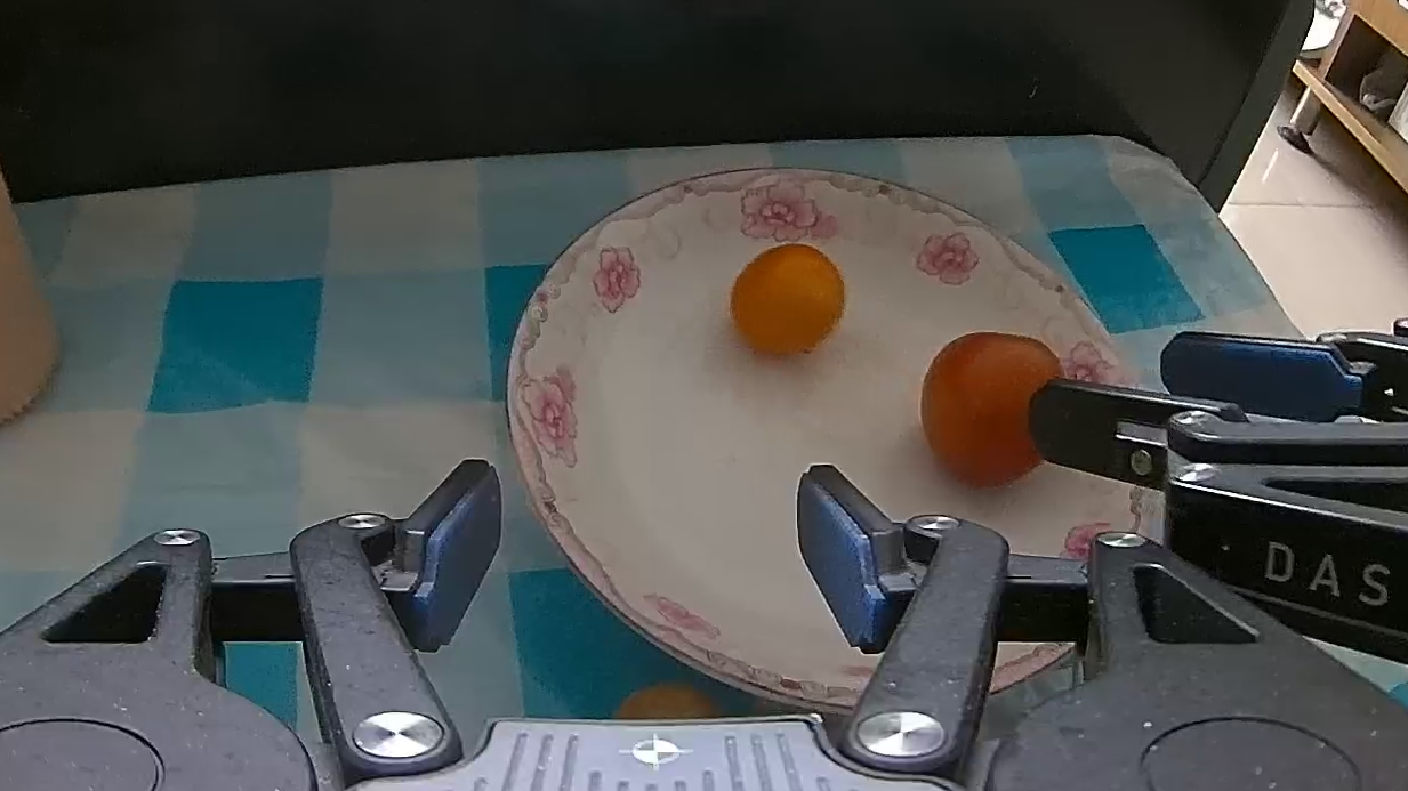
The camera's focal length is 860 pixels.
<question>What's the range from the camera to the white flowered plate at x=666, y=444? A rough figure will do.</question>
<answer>24 centimetres.</answer>
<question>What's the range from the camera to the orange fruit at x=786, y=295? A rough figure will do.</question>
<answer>24 centimetres.</answer>
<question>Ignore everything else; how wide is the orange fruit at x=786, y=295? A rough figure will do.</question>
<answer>3 centimetres.</answer>
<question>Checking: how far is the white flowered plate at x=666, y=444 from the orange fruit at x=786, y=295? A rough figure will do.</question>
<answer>5 centimetres.</answer>
